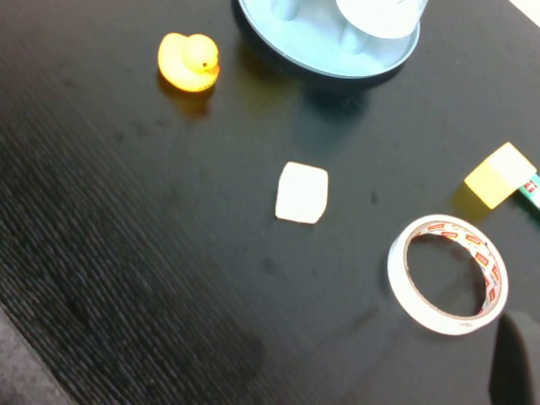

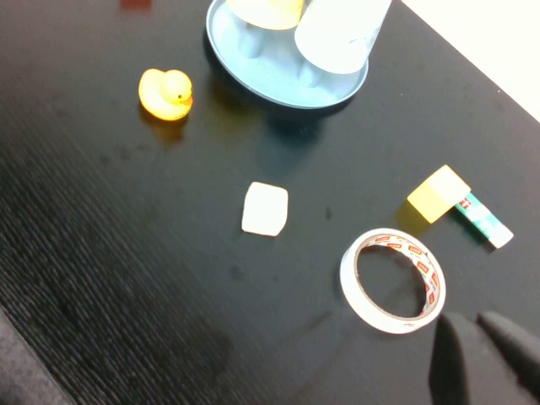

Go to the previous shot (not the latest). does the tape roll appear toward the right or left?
right

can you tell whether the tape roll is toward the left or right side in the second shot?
right

